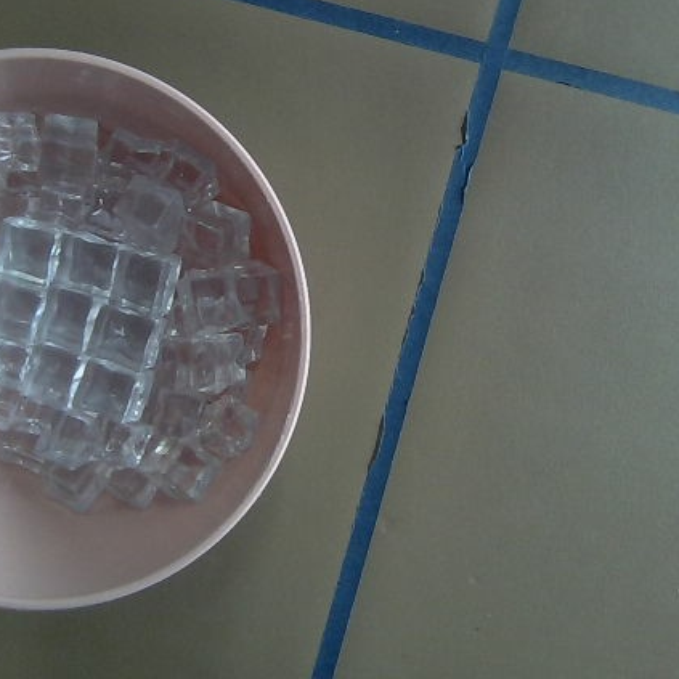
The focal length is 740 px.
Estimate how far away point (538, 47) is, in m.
0.348
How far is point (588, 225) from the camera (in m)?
0.349
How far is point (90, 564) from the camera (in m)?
0.295
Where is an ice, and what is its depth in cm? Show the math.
Pixel: (151, 209)
Endpoints: (139, 247), (160, 183)
Size in pixels = √((160 − 139)² + (247 − 183)²) = 67 px
Actual size ≈ 2.8 cm
Distance from the camera = focal length × actual size / size in pixels = 740 × 2.8 / 67 = 30.9 cm
